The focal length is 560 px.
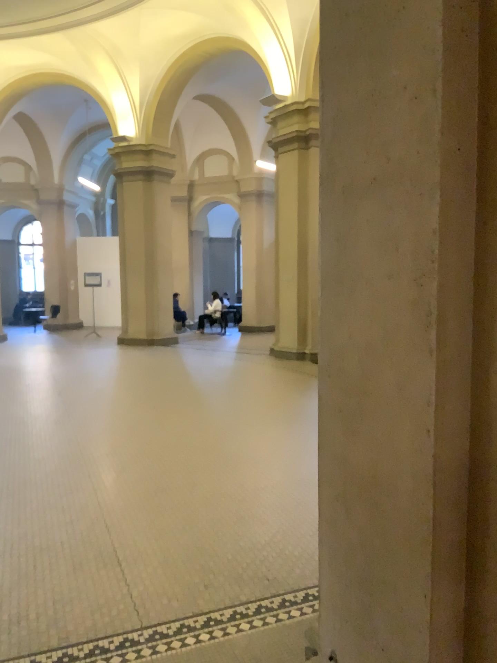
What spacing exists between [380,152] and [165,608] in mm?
2223

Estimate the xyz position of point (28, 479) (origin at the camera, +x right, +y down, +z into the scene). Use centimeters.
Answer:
(-166, 118, 422)

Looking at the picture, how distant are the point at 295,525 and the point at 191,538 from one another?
2.12 feet

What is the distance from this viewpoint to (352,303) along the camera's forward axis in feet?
5.05

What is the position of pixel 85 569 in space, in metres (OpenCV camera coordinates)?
(-0.85, 1.29, 2.91)

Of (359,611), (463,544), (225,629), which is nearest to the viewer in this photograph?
(463,544)

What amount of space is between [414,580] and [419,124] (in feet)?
3.49

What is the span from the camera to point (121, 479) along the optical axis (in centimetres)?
423

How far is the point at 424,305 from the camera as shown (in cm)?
127

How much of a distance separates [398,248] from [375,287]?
0.13m

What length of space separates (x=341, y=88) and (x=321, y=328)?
2.28 ft

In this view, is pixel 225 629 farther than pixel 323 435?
Yes

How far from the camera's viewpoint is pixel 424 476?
129cm

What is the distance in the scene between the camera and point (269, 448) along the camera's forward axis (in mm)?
4973

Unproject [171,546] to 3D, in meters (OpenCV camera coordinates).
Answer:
(-0.44, 1.26, 3.16)

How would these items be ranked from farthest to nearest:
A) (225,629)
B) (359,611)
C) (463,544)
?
(225,629)
(359,611)
(463,544)

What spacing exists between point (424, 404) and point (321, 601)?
862 mm

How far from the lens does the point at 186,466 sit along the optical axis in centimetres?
451

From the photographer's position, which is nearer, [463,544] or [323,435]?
[463,544]

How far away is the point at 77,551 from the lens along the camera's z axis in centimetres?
310

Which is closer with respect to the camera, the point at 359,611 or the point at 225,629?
the point at 359,611

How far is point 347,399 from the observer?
158 cm

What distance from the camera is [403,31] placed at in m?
1.29
